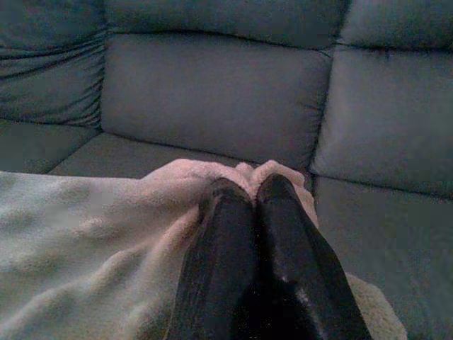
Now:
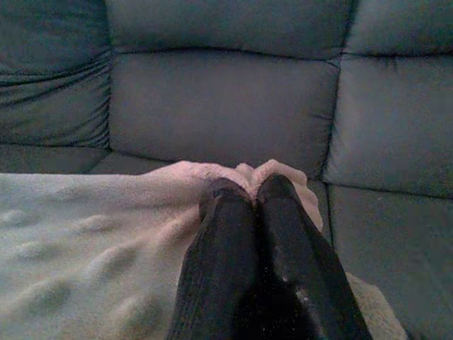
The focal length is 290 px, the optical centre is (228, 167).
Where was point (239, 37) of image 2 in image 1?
[234, 22]
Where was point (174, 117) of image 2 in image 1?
[165, 100]
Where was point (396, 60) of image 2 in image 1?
[390, 53]
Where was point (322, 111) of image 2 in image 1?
[313, 101]
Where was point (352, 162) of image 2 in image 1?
[340, 154]
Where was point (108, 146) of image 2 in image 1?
[99, 126]
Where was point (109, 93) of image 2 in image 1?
[102, 73]
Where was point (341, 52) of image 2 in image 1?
[334, 42]
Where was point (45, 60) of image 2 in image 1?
[39, 35]
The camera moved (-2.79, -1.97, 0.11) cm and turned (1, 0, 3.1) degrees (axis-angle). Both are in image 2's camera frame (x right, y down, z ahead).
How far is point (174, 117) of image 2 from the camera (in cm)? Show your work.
In image 1: (165, 100)
Lens distortion: small
Without the rotation = (165, 100) rotated by (-1, 0, -3.1) degrees = (162, 109)
Disparity in x = 162 - 174 = -12 px
Pixels from centre = 162 - 228 = -66 px
Depth = (focal length × move right - pixels from centre × move ahead) / disparity = (290 × (-2.79) - (-66) × 0.11) / (-12) = (-809.1 - (-7.26)) / (-12) = -801.84 / (-12) = 66.8 cm
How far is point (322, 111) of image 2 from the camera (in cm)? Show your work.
In image 1: (313, 101)
Lens distortion: small
Without the rotation = (313, 101) rotated by (-1, 0, -3.1) degrees = (309, 102)
Disparity in x = 309 - 322 = -13 px
Pixels from centre = 309 - 228 = 81 px
Depth = (focal length × move right - pixels from centre × move ahead) / disparity = (290 × (-2.79) - 81 × 0.11) / (-13) = (-809.1 - 8.91) / (-13) = -818.01 / (-13) = 62.9 cm
